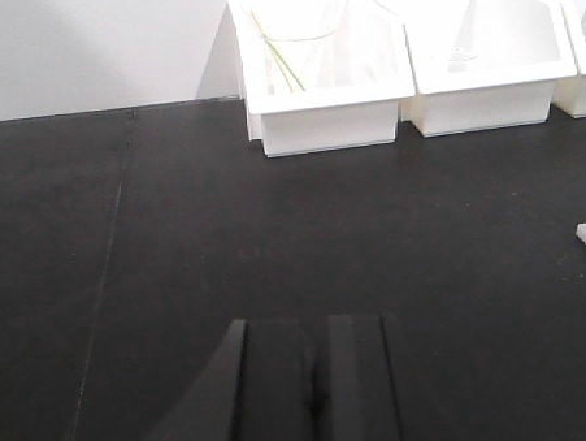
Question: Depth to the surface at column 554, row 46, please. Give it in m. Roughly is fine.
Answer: about 0.61 m

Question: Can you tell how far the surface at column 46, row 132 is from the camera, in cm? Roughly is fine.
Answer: about 74 cm

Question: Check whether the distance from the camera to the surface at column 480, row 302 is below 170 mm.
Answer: no

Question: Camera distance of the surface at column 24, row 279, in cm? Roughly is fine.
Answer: about 47 cm

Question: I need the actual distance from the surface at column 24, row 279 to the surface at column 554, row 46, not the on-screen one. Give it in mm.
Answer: about 515 mm

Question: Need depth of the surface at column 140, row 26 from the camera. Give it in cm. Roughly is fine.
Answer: about 76 cm

